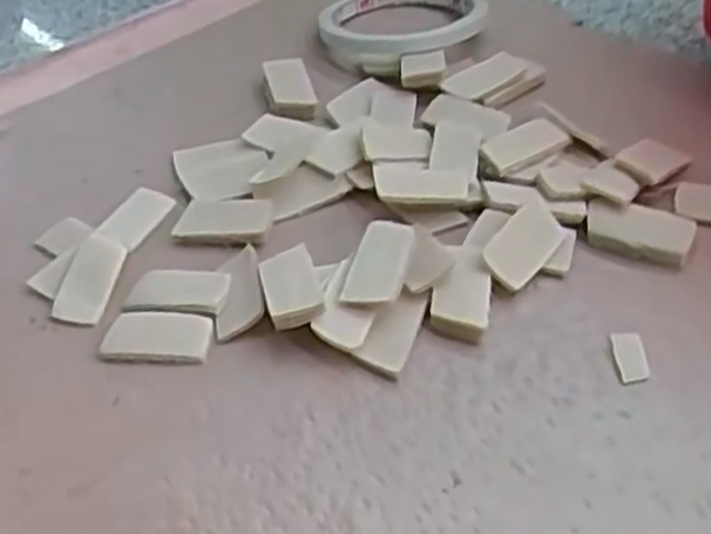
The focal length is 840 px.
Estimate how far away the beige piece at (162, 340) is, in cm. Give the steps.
Opposite edges: (105, 335), (212, 338)
Physical size ≈ 4.4 cm
Size in the image = √((212 − 105)² + (338 − 335)²) = 107 px
Distance from the camera = focal length × physical size ÷ size in the image = 840 × 4.4 ÷ 107 = 34.5 cm
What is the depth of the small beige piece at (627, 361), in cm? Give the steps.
Opposite edges: (623, 332), (636, 382)
Physical size ≈ 1.9 cm
Size in the image = √((636 − 623)² + (382 − 332)²) = 52 px
Distance from the camera = focal length × physical size ÷ size in the image = 840 × 1.9 ÷ 52 = 30.7 cm
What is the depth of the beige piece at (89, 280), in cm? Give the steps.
Opposite edges: (106, 237), (70, 323)
Physical size ≈ 4.1 cm
Size in the image = √((106 − 70)² + (323 − 237)²) = 93 px
Distance from the camera = focal length × physical size ÷ size in the image = 840 × 4.1 ÷ 93 = 37.0 cm
